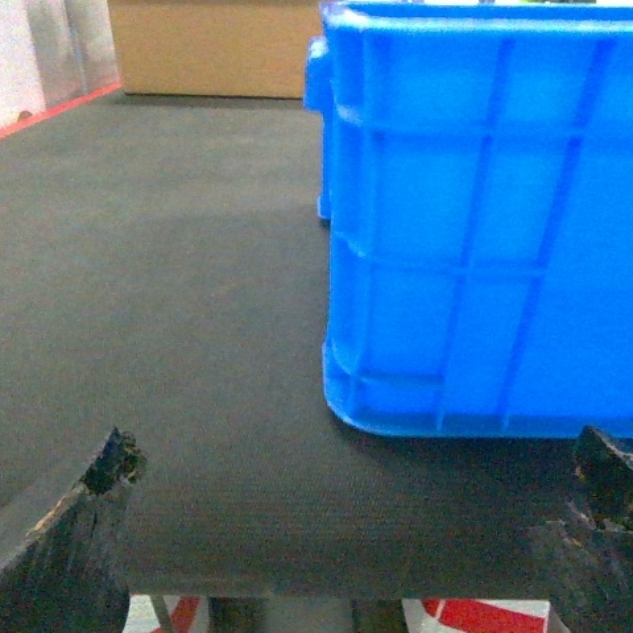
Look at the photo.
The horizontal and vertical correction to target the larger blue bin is 6.6 centimetres right and 1.5 centimetres up.
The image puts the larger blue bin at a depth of 18.7 centimetres.
